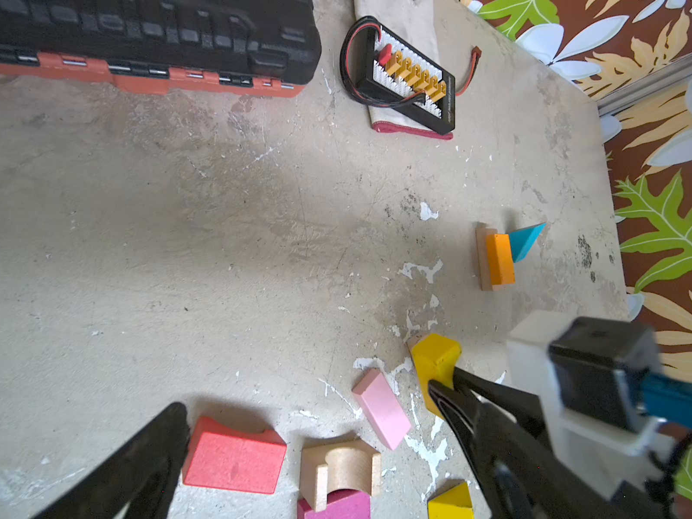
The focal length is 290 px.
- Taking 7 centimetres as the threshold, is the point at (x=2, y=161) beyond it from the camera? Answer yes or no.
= Yes
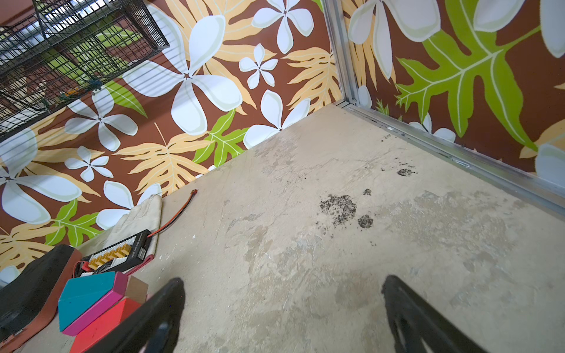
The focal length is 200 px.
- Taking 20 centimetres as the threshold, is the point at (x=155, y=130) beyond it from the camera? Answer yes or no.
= Yes
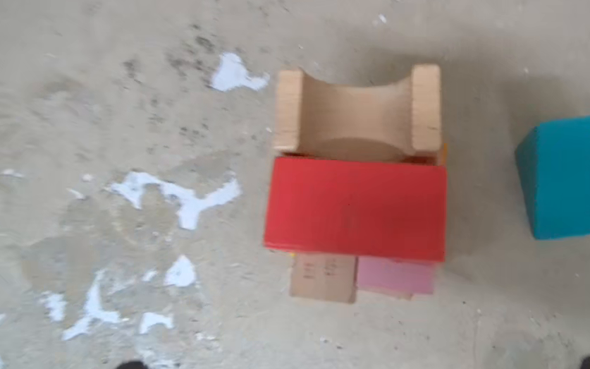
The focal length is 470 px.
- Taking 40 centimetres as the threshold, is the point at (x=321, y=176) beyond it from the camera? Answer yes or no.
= No
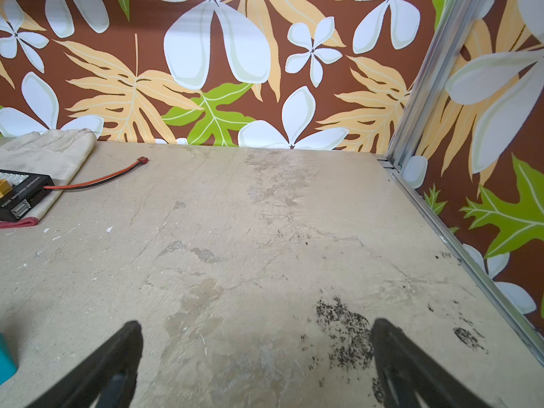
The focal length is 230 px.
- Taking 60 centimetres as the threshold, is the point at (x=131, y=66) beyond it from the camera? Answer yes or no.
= No
